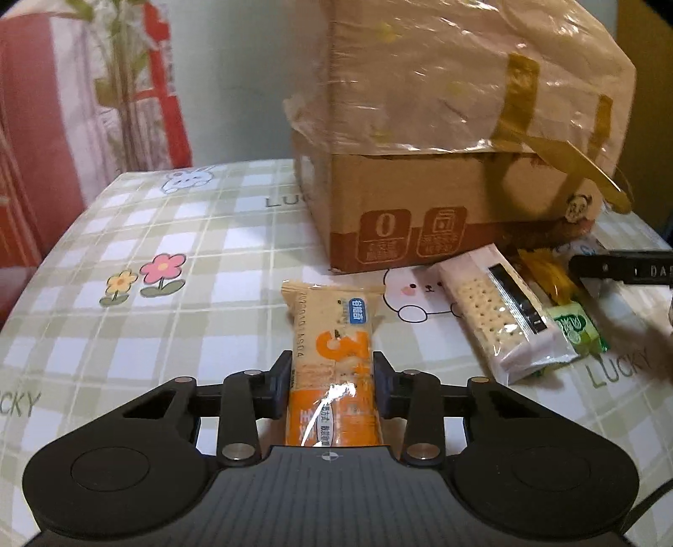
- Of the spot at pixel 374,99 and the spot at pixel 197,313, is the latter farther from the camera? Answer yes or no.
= Yes
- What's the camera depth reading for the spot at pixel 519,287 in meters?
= 0.170
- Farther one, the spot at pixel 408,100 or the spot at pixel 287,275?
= spot at pixel 287,275
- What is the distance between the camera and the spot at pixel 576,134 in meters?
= 0.163
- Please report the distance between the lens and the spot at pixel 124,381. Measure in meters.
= 0.153
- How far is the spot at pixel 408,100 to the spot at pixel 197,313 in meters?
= 0.181
